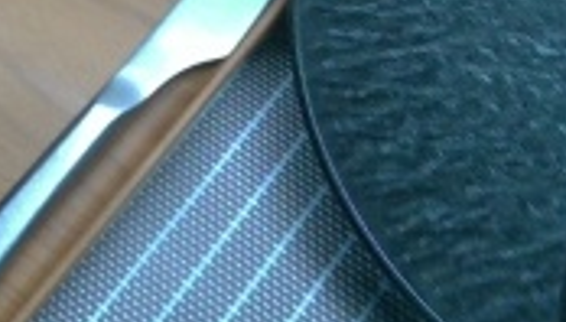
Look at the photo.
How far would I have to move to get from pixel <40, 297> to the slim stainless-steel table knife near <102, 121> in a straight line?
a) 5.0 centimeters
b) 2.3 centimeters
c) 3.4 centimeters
a)
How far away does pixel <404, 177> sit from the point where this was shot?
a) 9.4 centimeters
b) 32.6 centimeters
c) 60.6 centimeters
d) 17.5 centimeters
d)
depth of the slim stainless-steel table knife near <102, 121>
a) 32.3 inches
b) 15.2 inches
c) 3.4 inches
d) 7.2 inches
d)
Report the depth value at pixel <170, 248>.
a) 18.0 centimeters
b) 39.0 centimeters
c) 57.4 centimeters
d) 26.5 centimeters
a)
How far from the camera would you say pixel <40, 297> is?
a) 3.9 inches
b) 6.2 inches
b)
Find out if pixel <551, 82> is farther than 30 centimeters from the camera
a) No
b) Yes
a)
